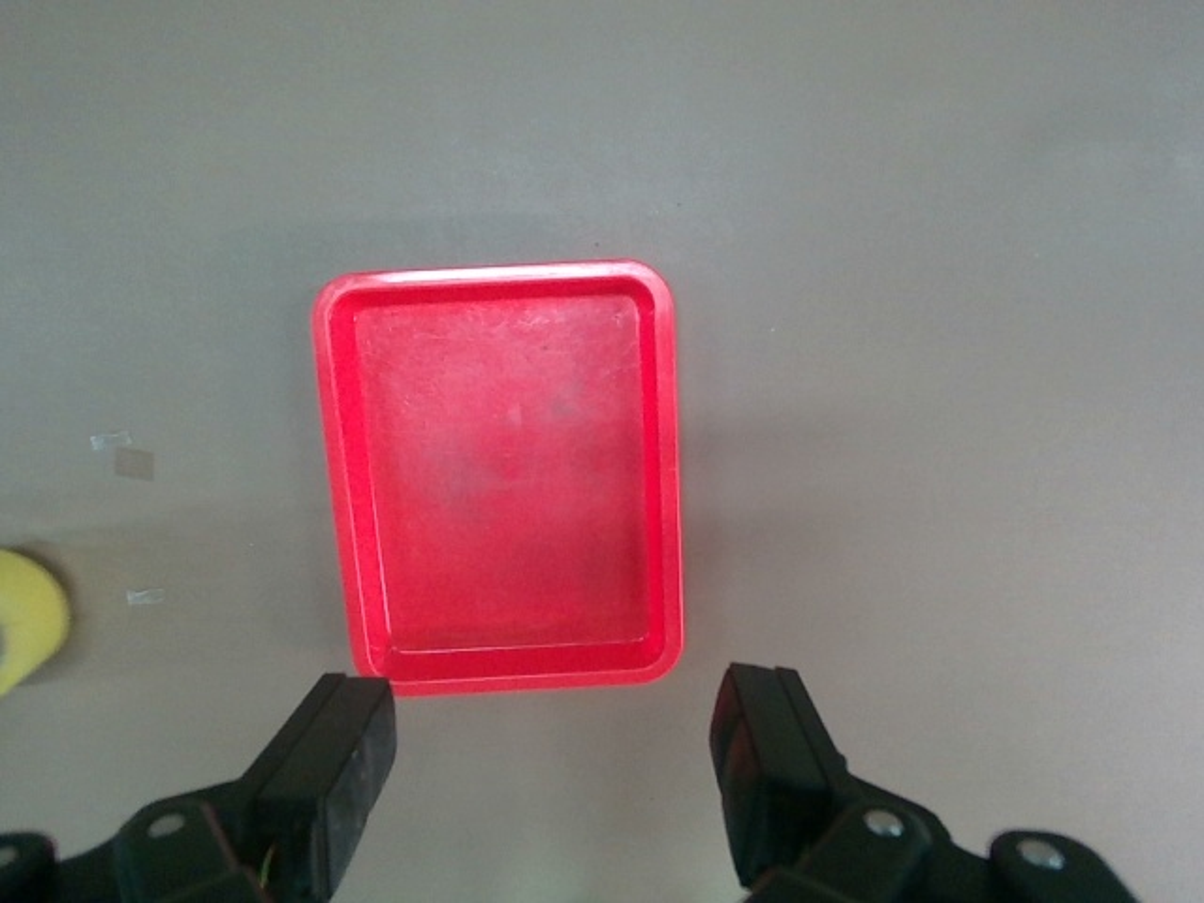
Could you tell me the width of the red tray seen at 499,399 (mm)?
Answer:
263 millimetres.
